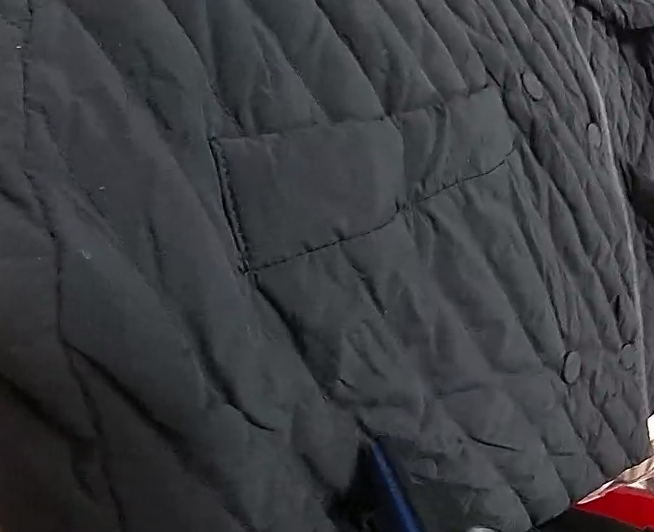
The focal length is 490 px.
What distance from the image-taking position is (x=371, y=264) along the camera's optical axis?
118 millimetres

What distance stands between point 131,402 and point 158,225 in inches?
1.26

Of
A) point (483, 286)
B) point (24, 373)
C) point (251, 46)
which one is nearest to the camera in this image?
point (24, 373)

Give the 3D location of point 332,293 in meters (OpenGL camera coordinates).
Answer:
(0.001, -0.006, -0.111)

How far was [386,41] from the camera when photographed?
0.12m

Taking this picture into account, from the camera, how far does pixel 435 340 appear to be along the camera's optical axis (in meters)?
0.13

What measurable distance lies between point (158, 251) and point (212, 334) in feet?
0.06

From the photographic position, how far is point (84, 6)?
0.256 feet

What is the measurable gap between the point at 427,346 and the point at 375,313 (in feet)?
0.07

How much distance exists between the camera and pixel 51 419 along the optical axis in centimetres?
6.6

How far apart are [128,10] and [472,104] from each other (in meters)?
0.10

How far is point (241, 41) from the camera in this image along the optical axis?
10.0 centimetres

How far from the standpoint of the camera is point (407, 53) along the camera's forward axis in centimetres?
12.9

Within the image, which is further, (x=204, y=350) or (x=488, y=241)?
(x=488, y=241)

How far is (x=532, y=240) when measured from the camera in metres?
0.16

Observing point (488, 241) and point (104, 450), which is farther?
point (488, 241)

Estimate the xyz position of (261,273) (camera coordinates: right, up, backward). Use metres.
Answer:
(-0.014, -0.002, -0.101)

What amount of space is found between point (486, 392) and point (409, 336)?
1.56 inches

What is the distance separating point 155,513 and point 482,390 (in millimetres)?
105

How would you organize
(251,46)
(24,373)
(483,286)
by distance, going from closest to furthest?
(24,373)
(251,46)
(483,286)

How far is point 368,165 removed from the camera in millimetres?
118

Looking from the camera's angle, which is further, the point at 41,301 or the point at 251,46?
the point at 251,46

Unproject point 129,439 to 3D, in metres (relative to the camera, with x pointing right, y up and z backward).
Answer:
(-0.032, -0.028, -0.072)
